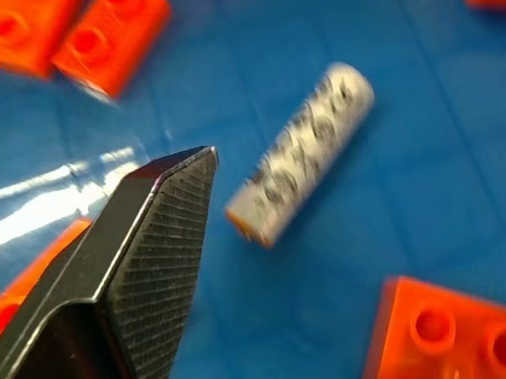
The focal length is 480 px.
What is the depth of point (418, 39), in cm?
14.2
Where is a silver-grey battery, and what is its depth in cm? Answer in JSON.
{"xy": [263, 205], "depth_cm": 11.5}
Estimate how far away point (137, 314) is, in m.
0.062
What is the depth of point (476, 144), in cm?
13.2
